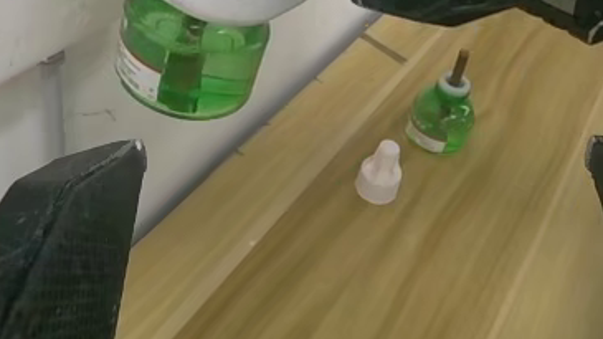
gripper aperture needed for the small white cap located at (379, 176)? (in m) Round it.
Approximately 0.03 m.
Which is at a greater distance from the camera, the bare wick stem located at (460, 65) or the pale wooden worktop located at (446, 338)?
The bare wick stem.
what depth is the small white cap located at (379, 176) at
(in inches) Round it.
Approximately 16 in.
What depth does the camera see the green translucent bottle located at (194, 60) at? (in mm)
Approximately 178 mm.
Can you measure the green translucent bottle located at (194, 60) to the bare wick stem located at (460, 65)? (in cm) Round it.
Approximately 28 cm.
